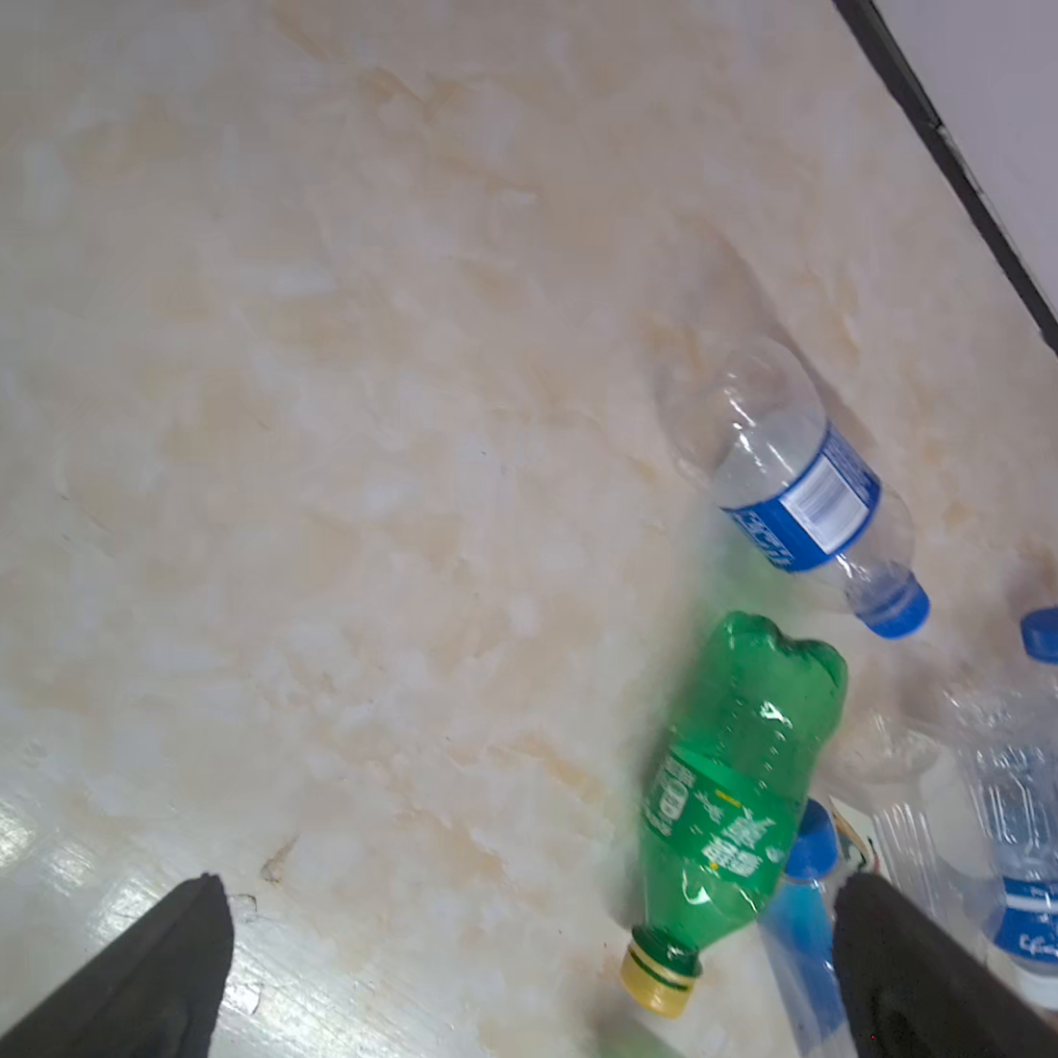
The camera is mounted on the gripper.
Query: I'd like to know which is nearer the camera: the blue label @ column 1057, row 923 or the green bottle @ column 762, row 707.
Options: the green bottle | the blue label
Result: the green bottle
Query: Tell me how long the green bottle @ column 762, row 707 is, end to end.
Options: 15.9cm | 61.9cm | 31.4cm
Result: 15.9cm
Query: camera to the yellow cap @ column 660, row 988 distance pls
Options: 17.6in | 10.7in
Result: 10.7in
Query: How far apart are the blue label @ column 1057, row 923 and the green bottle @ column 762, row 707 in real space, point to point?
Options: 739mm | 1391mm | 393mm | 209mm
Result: 209mm
